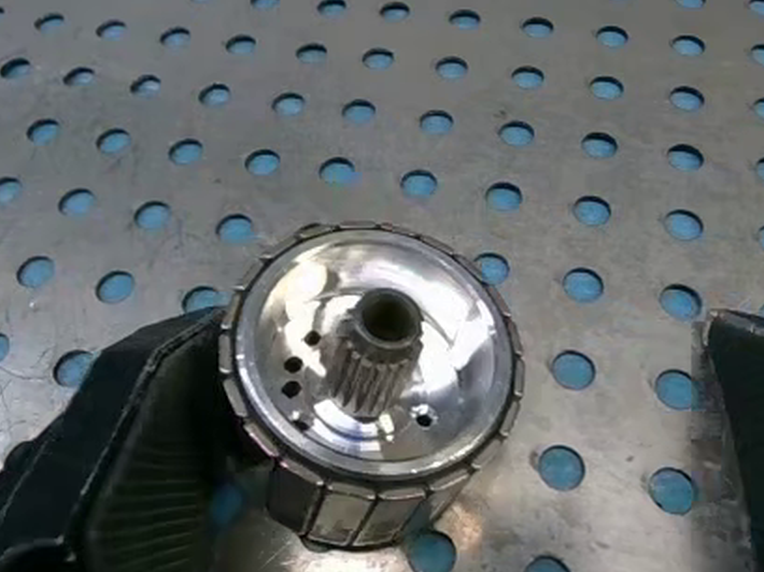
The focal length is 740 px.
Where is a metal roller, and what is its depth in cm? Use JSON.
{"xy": [374, 374], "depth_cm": 8.5}
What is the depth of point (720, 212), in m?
0.125
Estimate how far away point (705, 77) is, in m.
0.143
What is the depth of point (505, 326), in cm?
9.1
